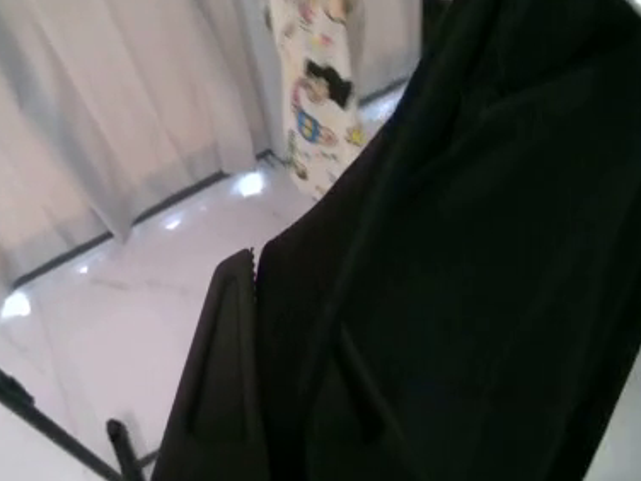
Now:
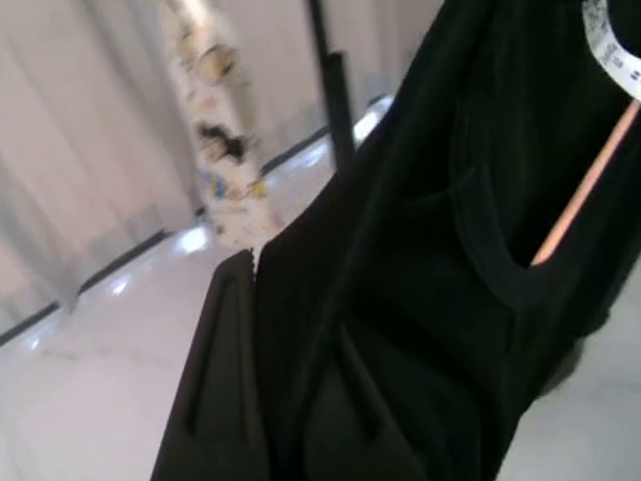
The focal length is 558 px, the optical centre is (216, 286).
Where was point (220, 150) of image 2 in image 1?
[325, 93]
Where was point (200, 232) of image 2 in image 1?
[258, 177]
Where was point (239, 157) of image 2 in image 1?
[342, 103]
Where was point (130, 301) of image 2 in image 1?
[182, 237]
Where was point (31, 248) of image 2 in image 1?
[91, 175]
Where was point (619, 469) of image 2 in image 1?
out of view
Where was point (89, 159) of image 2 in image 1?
[157, 91]
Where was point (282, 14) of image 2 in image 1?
out of view
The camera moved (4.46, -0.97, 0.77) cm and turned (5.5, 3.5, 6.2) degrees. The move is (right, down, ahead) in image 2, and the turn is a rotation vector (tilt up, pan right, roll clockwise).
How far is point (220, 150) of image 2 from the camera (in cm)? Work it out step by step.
Same point in image 1: (325, 93)
Lens distortion: small
Corrected for the turn = (325, 93) rotated by (-5.5, -3.5, -6.2) degrees = (270, 144)
Shift in x = 270 - 220 = 50 px
Pixels from centre = 270 - 216 = 54 px
Depth = (focal length * move right - pixels from centre * move ahead) / shift = (558 * 4.46 - 54 * 0.77) / 50 = (2488.68 - 41.58) / 50 = 2447.1 / 50 = 48.9 cm
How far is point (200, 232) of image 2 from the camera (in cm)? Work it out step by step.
Same point in image 1: (258, 177)
Lens distortion: small
Corrected for the turn = (258, 177) rotated by (-5.5, -3.5, -6.2) degrees = (215, 230)
Shift in x = 215 - 200 = 15 px
Pixels from centre = 215 - 216 = -1 px
Depth = (focal length * move right - pixels from centre * move ahead) / shift = (558 * 4.46 - (-1) * 0.77) / 15 = (2488.68 - (-0.77)) / 15 = 2489.45 / 15 = 166.0 cm
